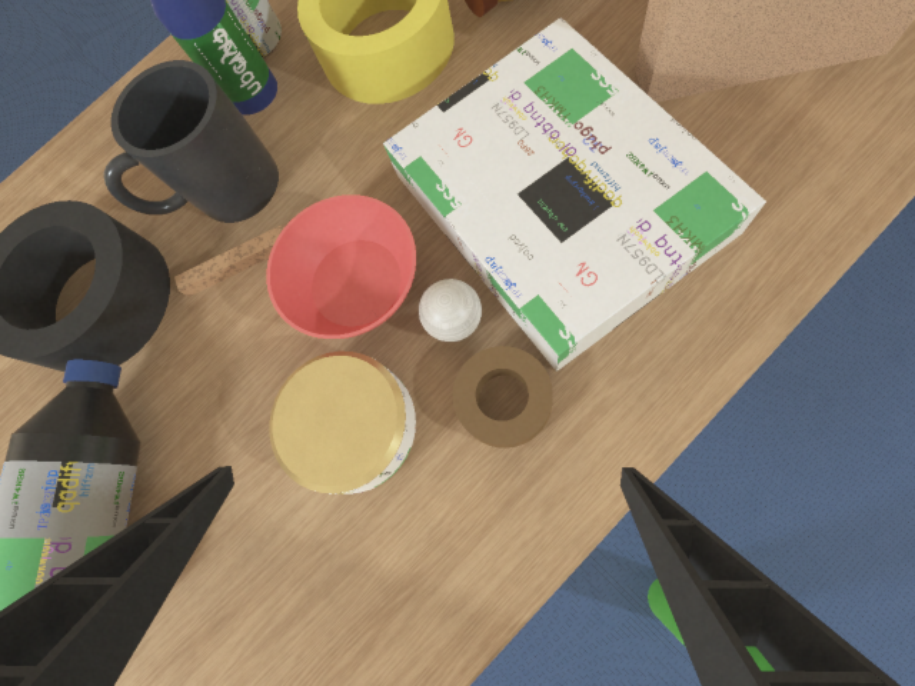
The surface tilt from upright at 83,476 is 37°.
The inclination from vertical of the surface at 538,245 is 90°.
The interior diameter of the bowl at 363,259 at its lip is 0.095 m.
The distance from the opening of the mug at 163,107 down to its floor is 0.083 m.
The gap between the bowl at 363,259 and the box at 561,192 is 0.021 m.
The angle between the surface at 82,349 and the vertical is 0°.
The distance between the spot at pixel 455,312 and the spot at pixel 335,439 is 0.103 m.
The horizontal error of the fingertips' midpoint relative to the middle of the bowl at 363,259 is 0.164 m.
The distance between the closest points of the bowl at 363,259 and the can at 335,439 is 0.008 m.
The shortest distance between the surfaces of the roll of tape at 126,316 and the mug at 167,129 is 0.012 m.
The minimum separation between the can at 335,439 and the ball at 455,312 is 0.034 m.
